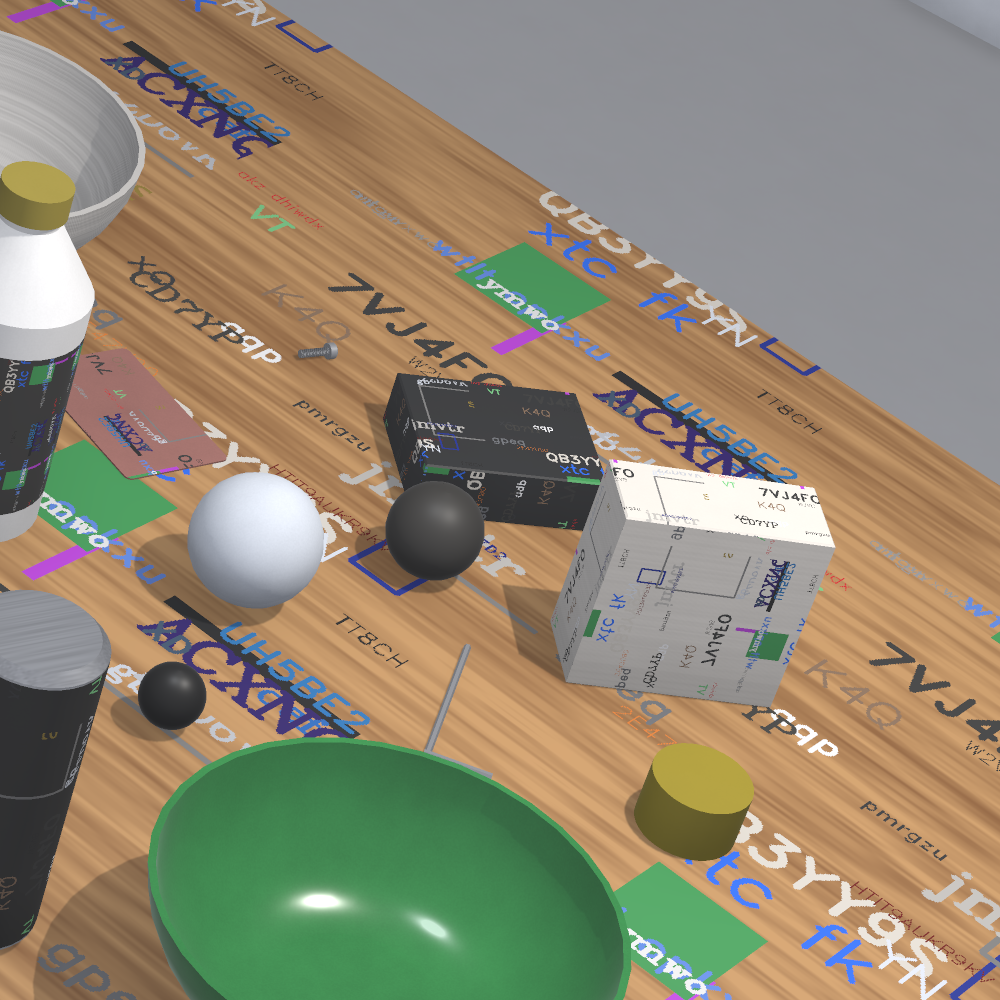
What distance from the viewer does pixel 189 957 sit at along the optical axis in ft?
4.528

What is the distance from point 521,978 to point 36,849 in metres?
0.197

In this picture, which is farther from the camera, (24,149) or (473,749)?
(24,149)

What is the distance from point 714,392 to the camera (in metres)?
1.886

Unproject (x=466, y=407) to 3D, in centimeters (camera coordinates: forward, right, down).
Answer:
(176.4, -1.5, -4.1)

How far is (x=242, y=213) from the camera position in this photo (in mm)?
1897

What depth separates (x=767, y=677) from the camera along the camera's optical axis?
1.680 meters

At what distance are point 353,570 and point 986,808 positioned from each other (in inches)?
11.37

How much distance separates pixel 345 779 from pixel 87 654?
16.8 cm

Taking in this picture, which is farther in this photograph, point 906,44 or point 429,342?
point 906,44

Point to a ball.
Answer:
[255,540]

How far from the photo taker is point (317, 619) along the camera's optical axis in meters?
1.653

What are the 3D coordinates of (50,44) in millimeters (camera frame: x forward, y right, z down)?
(1976, -226, -229)

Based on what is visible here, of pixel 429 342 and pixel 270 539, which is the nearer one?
pixel 270 539

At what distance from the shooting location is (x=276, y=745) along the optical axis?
148.8cm

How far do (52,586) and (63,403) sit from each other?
0.076 metres

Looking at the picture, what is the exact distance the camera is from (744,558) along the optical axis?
1.638 metres

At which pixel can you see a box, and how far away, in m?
(691,584), 1.642 m

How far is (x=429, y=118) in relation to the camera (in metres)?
2.023
